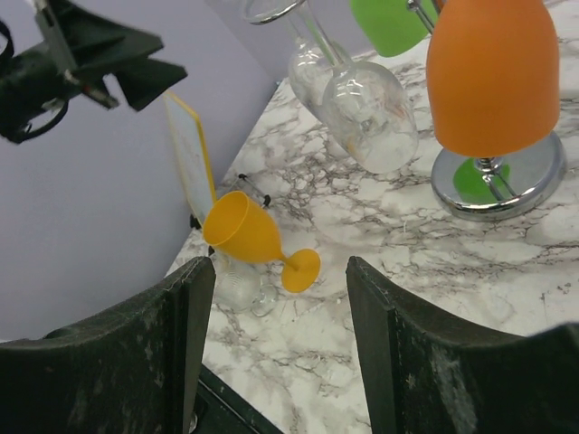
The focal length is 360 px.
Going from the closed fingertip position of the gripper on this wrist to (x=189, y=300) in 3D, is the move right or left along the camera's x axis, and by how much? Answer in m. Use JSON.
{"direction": "left", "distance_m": 0.027}

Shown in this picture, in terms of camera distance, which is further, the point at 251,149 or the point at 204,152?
the point at 251,149

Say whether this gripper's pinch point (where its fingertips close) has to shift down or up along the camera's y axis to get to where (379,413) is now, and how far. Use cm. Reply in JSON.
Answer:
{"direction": "down", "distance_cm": 3.2}

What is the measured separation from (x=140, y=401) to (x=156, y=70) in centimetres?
39.9

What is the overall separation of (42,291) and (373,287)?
0.81 metres

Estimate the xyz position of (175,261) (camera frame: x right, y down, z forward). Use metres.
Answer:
(-0.276, 0.099, 0.834)

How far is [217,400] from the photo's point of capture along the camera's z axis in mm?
529

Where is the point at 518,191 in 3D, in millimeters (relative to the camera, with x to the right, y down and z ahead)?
(251, -31, 389)

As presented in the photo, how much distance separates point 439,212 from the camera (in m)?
0.46

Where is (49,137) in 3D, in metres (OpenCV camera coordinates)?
(-0.474, -0.160, 0.684)

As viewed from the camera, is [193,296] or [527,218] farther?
[527,218]

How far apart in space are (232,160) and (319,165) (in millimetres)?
370

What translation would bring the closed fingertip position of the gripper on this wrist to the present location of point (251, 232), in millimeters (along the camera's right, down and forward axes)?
(-45, -3, 291)

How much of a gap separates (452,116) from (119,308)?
0.23m

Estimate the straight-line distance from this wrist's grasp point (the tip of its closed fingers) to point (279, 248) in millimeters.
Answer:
344

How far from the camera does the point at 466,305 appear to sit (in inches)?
14.99

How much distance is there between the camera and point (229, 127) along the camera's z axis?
95.3cm

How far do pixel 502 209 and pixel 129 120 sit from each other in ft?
2.43

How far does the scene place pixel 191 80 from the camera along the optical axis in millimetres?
871

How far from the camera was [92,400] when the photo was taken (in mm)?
62

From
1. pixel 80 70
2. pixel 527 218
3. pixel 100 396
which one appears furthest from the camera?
pixel 527 218

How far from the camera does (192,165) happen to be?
0.65 meters

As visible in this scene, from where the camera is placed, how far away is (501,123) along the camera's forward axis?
0.740 feet

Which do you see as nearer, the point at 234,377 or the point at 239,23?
the point at 234,377

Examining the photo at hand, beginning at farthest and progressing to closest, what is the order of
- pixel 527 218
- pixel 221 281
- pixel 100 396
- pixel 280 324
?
pixel 280 324
pixel 221 281
pixel 527 218
pixel 100 396

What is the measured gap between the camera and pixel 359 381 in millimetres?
410

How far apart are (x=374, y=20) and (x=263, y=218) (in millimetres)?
257
